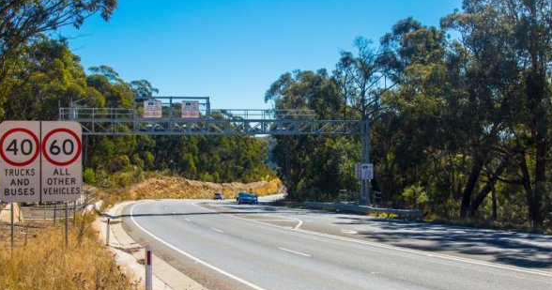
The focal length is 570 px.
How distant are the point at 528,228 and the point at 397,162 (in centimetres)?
1716

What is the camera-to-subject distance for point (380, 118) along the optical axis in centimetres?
4781

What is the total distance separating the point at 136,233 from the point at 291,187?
45.0 m

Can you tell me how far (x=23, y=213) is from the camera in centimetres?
2784

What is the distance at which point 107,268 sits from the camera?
10.2m

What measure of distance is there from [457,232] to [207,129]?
989 inches

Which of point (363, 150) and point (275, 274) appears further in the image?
point (363, 150)

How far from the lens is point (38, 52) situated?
87.3ft

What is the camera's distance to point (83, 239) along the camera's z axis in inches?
575

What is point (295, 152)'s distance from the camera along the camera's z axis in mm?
66997

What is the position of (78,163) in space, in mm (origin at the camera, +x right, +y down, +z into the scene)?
(-3540, 337, 10111)

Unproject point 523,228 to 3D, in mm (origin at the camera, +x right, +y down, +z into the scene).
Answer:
(10555, 3570, 24491)

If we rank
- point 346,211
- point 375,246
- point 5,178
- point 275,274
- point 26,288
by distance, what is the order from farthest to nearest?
point 346,211, point 375,246, point 275,274, point 5,178, point 26,288

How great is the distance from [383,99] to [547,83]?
17.8 m

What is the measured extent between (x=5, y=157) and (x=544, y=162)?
3030 cm

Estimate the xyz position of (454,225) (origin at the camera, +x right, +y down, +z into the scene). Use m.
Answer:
(8.40, 3.80, 26.88)

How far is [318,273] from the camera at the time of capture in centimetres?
1259

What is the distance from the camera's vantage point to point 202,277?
12.4 meters

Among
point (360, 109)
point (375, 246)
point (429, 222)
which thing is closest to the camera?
point (375, 246)

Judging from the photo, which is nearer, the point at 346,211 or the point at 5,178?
the point at 5,178

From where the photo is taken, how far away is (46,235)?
15128 millimetres

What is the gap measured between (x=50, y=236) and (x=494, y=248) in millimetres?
12548

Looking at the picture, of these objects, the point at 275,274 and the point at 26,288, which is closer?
the point at 26,288
